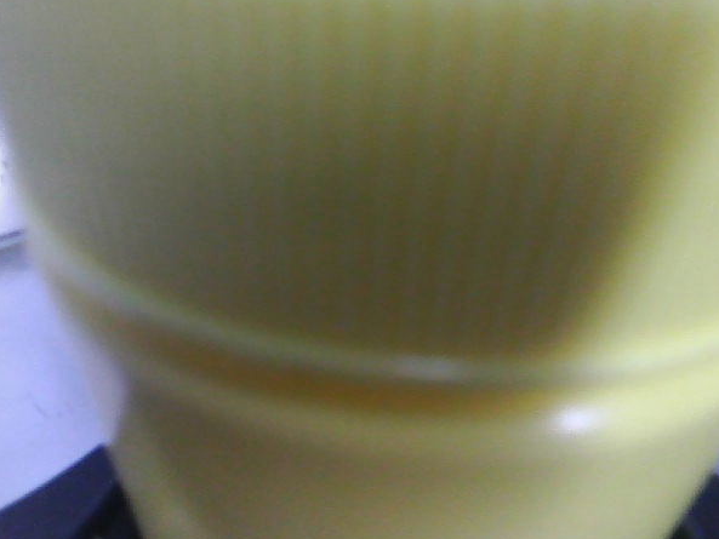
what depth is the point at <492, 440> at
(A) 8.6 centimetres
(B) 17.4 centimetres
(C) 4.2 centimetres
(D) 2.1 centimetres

A

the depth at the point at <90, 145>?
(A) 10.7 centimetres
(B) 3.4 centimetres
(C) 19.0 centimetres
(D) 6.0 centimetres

A

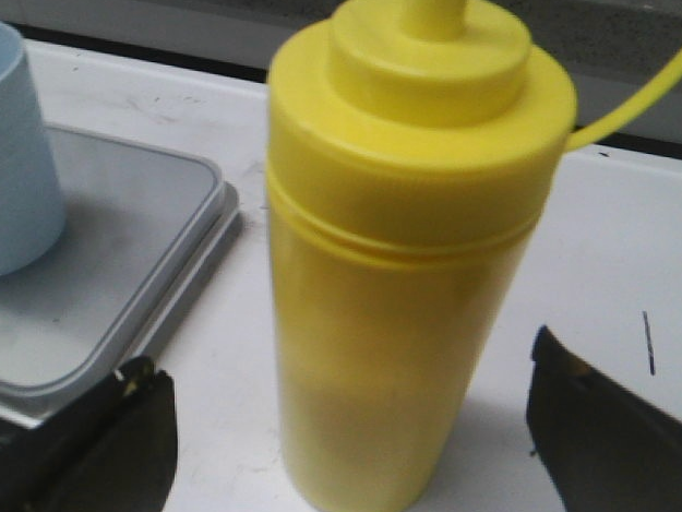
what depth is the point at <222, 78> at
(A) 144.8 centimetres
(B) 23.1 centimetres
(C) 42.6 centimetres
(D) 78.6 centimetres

C

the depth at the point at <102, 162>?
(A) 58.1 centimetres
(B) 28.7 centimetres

B

